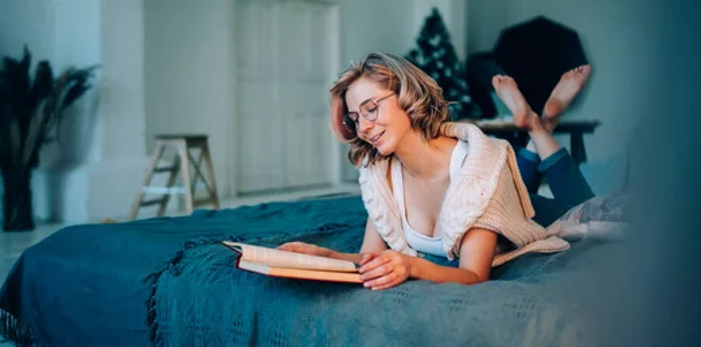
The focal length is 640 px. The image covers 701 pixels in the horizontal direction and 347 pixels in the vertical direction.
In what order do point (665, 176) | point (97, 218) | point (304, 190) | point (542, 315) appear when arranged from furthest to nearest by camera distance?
point (304, 190)
point (97, 218)
point (542, 315)
point (665, 176)

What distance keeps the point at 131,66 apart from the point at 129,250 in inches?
137

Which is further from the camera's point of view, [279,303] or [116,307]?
[116,307]

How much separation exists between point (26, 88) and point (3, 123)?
0.27 metres

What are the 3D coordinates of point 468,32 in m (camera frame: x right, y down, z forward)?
(1.41, -1.68, 7.65)

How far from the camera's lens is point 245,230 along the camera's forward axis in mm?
1819

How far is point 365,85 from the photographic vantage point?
1.26m

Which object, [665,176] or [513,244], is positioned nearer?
[665,176]

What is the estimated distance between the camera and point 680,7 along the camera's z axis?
32cm

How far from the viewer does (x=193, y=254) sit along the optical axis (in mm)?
1442

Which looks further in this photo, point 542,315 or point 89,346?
point 89,346

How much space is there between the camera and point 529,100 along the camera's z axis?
5.23 feet

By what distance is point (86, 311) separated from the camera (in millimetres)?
1554

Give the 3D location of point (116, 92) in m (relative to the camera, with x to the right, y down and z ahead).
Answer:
(-1.70, -0.59, 4.70)

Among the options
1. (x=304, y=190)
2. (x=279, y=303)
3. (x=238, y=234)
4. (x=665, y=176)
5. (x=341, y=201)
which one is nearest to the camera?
(x=665, y=176)

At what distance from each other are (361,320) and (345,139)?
472mm

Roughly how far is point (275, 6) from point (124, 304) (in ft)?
16.2

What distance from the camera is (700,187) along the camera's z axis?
34 centimetres

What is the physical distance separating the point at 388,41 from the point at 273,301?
625 cm

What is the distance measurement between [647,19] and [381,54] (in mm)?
989

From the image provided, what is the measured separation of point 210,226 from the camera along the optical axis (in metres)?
1.88

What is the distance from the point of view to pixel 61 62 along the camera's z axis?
4.78 m

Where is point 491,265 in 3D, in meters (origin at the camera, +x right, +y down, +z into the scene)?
(0.28, 0.18, 1.28)
